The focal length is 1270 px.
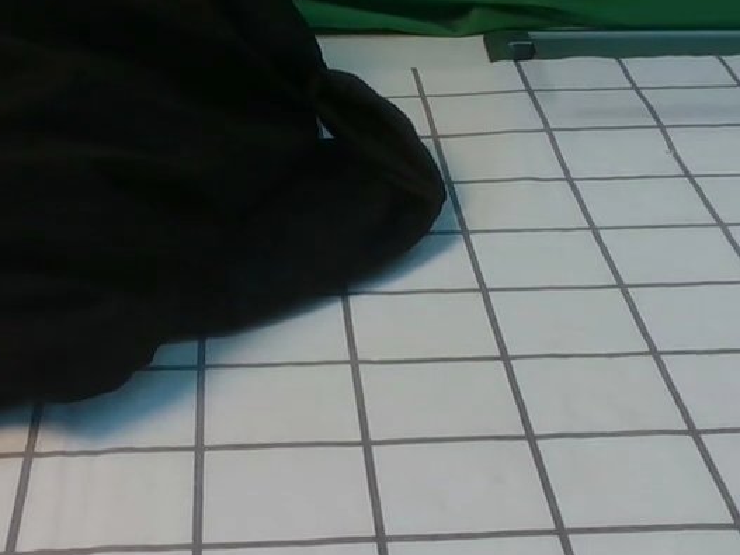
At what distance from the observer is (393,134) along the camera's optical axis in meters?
0.468

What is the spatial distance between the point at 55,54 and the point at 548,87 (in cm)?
24.7

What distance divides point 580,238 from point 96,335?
7.59 inches

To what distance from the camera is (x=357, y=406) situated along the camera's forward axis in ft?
1.232

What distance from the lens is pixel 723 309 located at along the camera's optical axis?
0.427 m

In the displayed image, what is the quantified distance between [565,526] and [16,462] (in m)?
0.152

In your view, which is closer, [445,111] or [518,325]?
[518,325]

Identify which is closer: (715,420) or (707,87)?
(715,420)

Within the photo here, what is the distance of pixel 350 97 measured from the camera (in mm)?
471

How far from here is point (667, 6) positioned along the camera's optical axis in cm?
62.7

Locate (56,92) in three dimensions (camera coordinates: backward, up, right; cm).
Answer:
(-37.8, 5.5, -9.3)

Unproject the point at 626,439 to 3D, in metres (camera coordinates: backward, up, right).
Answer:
(-0.368, -0.047, 0.075)

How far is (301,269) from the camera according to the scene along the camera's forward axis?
420 millimetres

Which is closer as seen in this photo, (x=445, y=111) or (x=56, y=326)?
(x=56, y=326)

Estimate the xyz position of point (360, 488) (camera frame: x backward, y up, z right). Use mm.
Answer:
(-346, -58, -3)

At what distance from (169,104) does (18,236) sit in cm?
8.2

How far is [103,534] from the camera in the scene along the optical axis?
327 millimetres

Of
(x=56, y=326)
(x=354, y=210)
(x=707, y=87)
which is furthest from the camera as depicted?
(x=707, y=87)

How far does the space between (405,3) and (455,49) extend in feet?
0.121

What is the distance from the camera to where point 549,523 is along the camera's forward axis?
1.104ft

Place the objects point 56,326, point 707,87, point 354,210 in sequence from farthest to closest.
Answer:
point 707,87, point 354,210, point 56,326

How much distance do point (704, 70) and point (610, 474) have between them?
290 mm

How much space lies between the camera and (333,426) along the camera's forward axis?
0.368m
